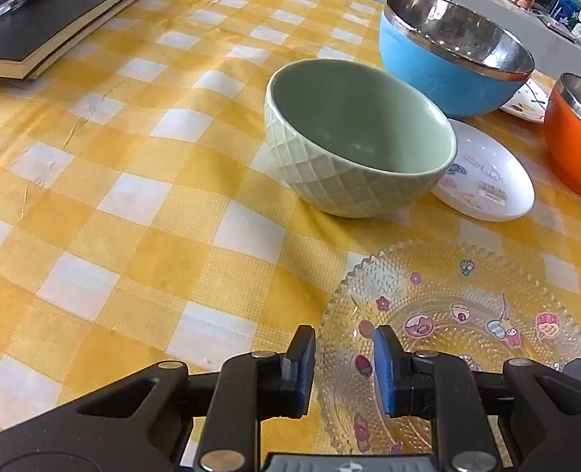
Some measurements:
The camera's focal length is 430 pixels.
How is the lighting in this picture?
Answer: The scene is brightly and fairly evenly lit, so the dishes and the cloth are easy to make out.
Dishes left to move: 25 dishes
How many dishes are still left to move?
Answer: There are 25 dishes left to move.
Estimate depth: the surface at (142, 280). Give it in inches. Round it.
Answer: 7 inches.
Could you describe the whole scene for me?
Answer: A table is covered with a yellow and white checked cloth, and a black gripper reaches in from the bottom edge. Near it are a clear patterned plate with a beaded rim and a pale green bowl with a textured outside. Behind them are a blue bowl with a metallic inside, a small white dish and part of an orange bowl.
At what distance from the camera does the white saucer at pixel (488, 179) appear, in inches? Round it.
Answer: 11 inches.
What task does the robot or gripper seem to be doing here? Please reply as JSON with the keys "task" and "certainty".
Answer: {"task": "handling or arranging dishes on a table", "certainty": "low, since a single photo doesn't show the action"}
